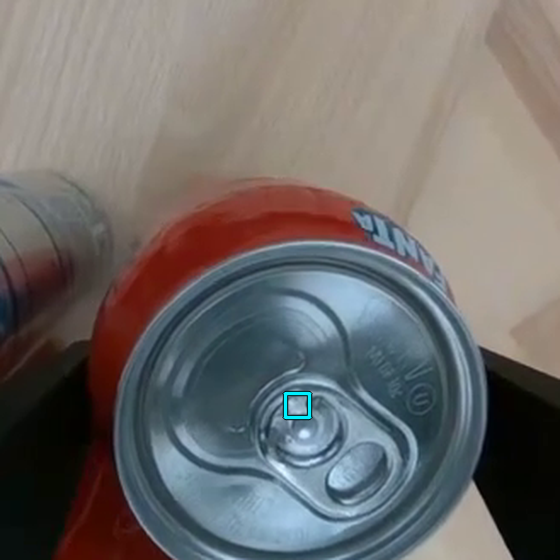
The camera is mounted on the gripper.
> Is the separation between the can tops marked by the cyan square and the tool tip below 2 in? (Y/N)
Y.
